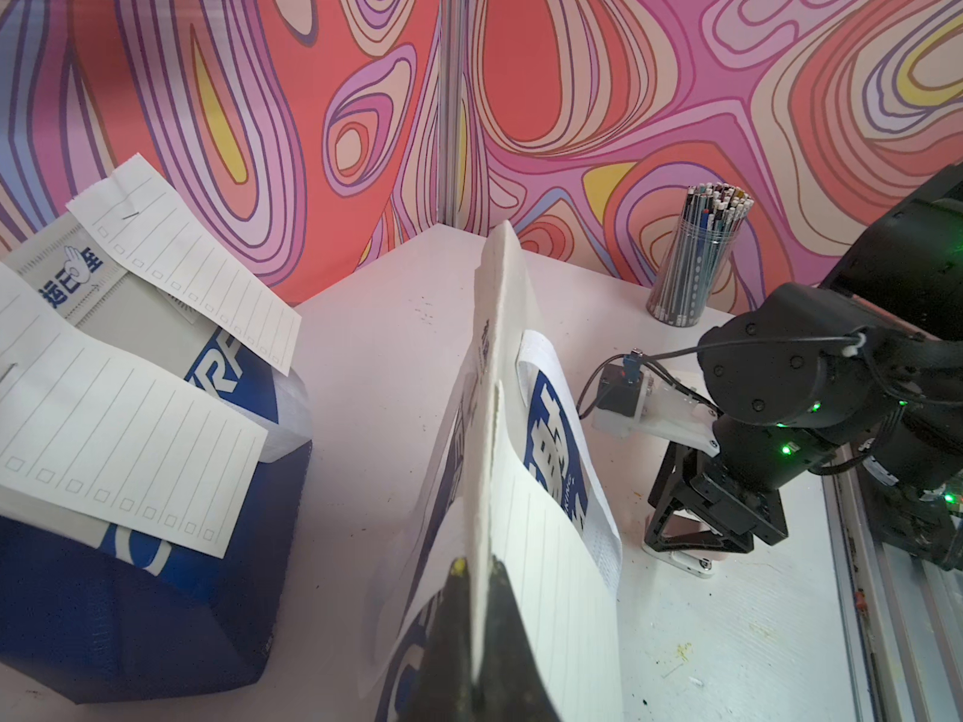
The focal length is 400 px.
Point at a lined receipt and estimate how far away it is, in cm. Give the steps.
Position in the image: (65, 417)
Opposite edges: (32, 495), (123, 351)
Apparent size = √((123 - 32)² + (495 - 351)²) = 170 px
Physical size ≈ 6.8 cm
Distance from the camera = focal length × physical size / apparent size = 400 × 6.8 / 170 = 16.0 cm
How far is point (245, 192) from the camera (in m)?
0.525
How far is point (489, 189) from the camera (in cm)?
85.9
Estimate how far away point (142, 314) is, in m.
0.221
